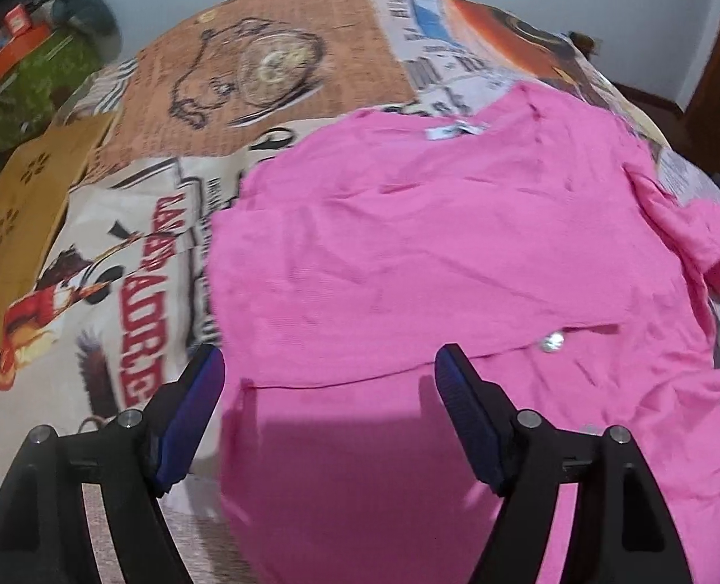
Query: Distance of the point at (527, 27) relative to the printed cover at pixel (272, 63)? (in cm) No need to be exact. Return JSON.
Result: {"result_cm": 43}
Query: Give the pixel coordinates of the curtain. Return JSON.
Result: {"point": null}
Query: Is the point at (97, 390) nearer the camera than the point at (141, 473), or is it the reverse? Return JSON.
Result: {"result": "point at (141, 473)"}
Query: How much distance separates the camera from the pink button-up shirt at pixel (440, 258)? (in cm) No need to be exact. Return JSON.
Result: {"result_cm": 17}
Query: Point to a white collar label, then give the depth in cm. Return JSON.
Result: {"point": [451, 131], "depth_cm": 25}
